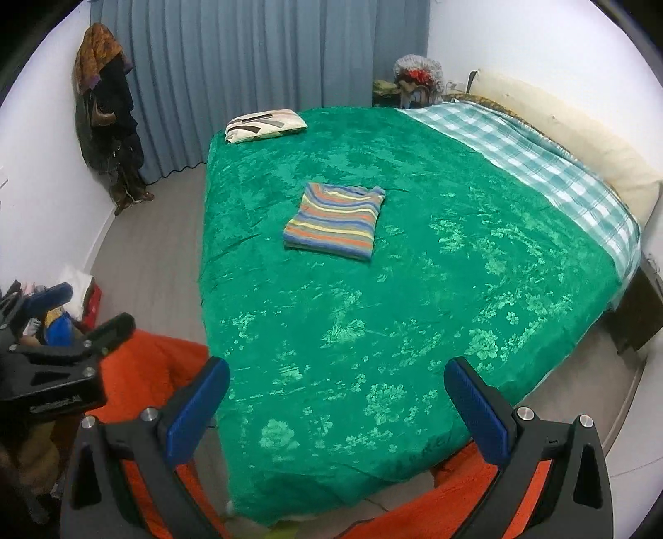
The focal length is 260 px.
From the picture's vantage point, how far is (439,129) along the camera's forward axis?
4.137 feet

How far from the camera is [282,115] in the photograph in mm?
1101

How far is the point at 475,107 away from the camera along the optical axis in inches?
51.52

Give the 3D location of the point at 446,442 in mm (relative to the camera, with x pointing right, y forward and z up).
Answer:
(162, 290, -228)

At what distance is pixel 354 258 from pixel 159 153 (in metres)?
2.336

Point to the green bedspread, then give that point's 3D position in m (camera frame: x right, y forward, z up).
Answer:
[373,311], at (0.068, 0.433, -0.046)

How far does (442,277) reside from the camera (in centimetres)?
47.8

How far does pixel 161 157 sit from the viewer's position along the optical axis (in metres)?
1.758

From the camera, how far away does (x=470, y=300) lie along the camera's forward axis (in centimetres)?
43.7

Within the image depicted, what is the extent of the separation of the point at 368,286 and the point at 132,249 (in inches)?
63.51

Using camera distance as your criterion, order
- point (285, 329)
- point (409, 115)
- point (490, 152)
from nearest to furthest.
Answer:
point (285, 329), point (490, 152), point (409, 115)

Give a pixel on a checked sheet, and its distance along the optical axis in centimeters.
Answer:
(539,166), 93.9 centimeters

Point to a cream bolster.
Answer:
[579,136]

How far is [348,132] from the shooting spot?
3.507 feet

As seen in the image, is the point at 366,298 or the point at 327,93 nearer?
the point at 366,298

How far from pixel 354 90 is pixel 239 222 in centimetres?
213.3

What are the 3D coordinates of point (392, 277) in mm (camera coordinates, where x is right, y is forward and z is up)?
(112, 482, 12)

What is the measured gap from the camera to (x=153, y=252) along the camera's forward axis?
4.089ft

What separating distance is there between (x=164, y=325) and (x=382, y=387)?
1.008 meters

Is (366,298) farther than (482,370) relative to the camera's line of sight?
Yes
